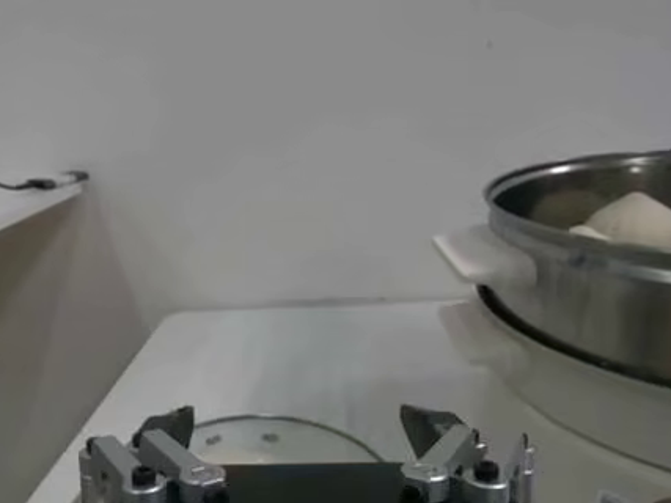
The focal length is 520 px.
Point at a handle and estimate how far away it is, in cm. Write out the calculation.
Position in the image: (481, 258)
Edges: (442, 256), (528, 256)
Size in pixels = 528 - 442 = 86 px
Physical size: about 5.4 cm
Depth = focal length * physical size / size in pixels = 520 * 5.4 / 86 = 32.7 cm
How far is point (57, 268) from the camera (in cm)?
80.4
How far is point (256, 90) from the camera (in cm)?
66.4
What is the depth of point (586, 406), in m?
0.299
